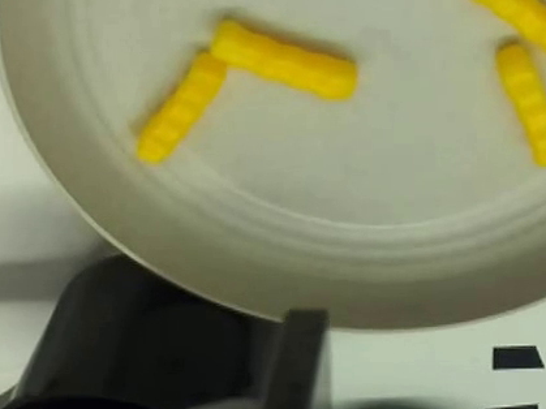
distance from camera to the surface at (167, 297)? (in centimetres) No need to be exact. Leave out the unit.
40
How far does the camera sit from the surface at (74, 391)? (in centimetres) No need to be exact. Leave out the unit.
36
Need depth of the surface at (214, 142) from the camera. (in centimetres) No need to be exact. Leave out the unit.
38
